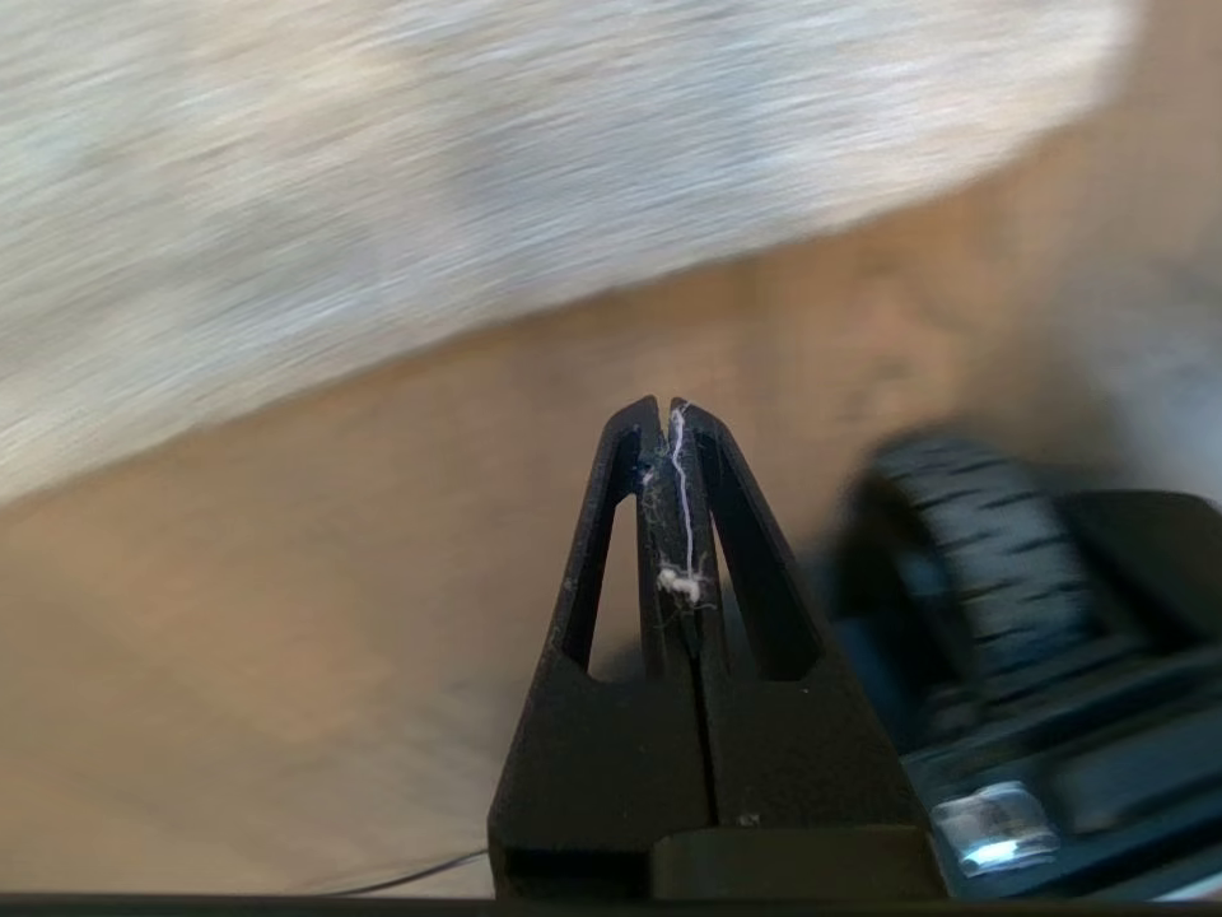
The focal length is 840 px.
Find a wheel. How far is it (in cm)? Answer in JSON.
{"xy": [984, 571], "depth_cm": 38.4}
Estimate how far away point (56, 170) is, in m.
0.244
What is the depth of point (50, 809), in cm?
52.5
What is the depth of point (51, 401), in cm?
30.0
